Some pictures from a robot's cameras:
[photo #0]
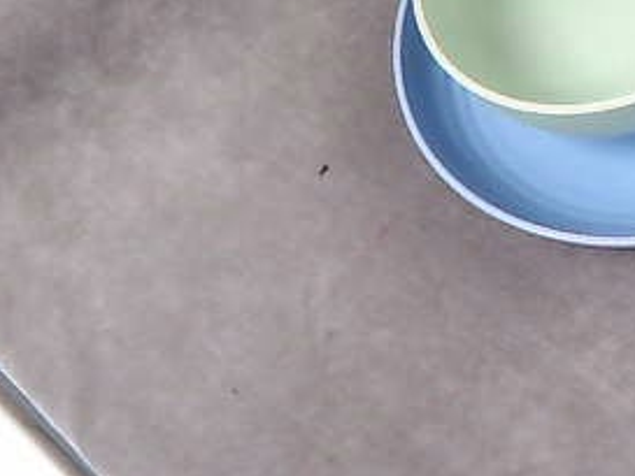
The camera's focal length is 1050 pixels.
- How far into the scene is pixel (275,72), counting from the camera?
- Approx. 0.477m
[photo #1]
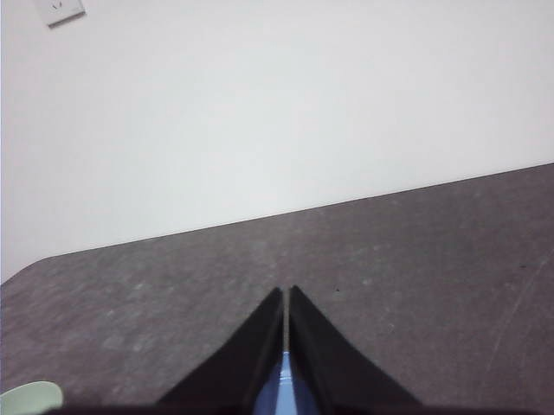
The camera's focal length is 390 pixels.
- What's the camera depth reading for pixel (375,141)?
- Approx. 0.733m
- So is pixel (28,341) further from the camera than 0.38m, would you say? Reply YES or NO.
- YES
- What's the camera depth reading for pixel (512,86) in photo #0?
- Approx. 0.392m
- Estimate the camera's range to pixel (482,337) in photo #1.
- Approx. 0.399m
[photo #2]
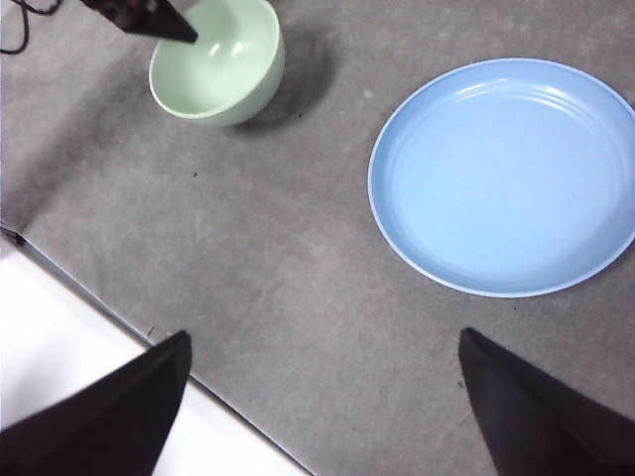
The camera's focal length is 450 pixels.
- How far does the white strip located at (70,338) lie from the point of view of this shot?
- Approx. 0.426m
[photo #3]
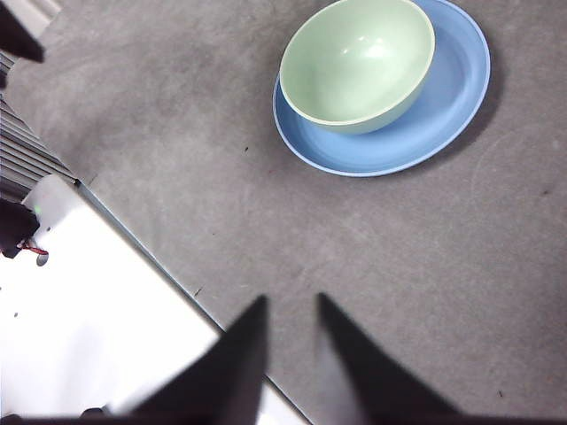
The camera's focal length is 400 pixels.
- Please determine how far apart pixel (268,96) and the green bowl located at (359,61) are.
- Approx. 0.105m
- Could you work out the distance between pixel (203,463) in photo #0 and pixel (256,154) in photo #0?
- Approx. 0.136m
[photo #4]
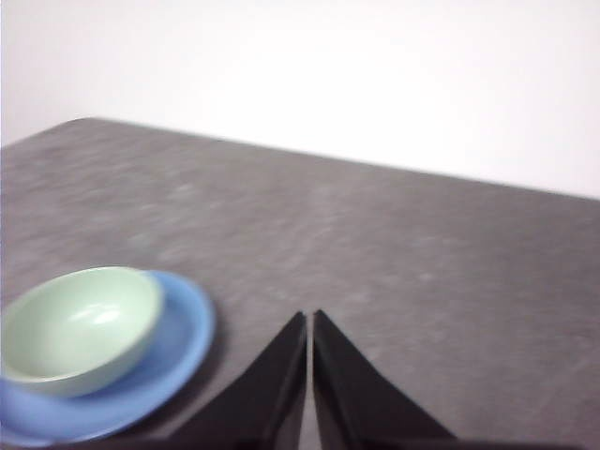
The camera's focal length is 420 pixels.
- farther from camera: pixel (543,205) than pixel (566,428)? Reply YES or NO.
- YES
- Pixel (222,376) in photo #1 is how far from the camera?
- Approx. 0.074m
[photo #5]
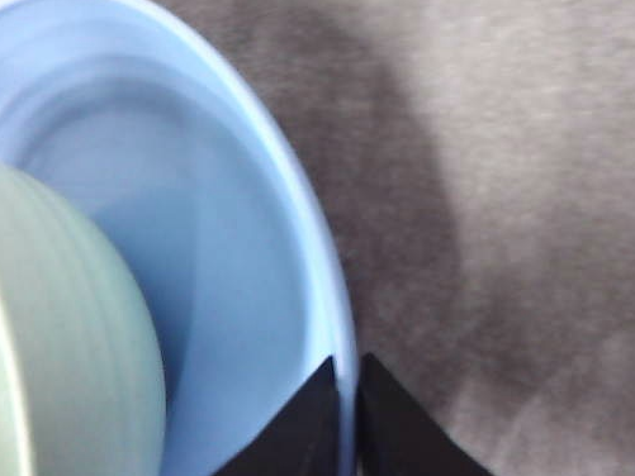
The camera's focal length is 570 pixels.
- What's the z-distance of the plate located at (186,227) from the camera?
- Approx. 0.164m
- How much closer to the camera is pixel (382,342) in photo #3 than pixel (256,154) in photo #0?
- 0.145m
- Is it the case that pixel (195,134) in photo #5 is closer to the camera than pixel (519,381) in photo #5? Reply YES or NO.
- NO
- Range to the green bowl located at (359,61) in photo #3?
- Approx. 0.405m
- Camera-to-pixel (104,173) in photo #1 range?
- Approx. 0.853m
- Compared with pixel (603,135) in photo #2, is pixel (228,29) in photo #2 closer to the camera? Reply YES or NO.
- NO
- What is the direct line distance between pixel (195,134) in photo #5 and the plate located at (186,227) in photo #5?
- Approx. 0.026m
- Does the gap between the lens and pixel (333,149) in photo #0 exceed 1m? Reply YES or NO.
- NO
